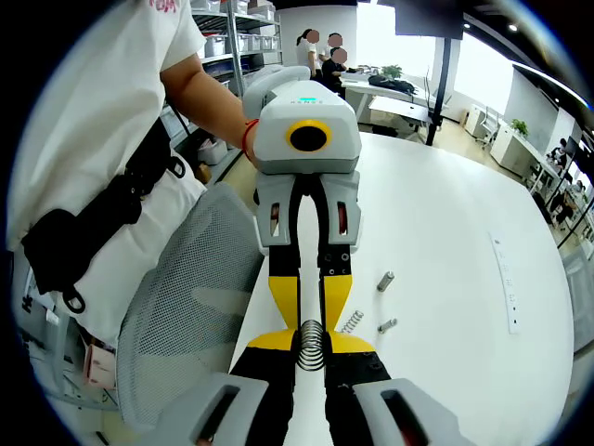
the spring at pixel (311,336) camera range:
4.3 inches
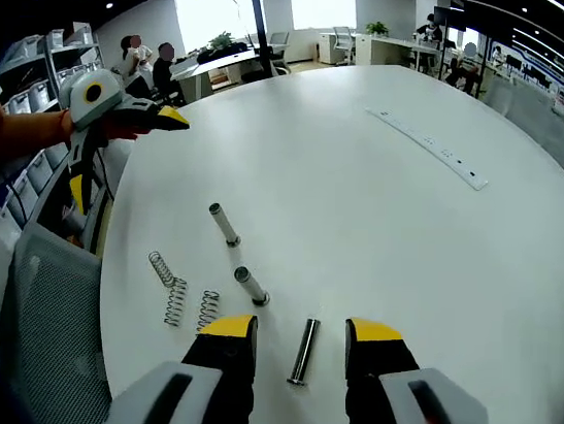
the spot at (303,347) camera range:
6.0 inches
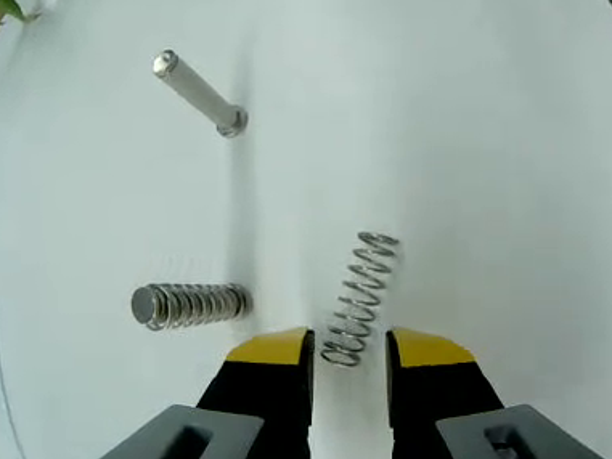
the bare metal pin at pixel (203,95) camera range:
5.4 inches
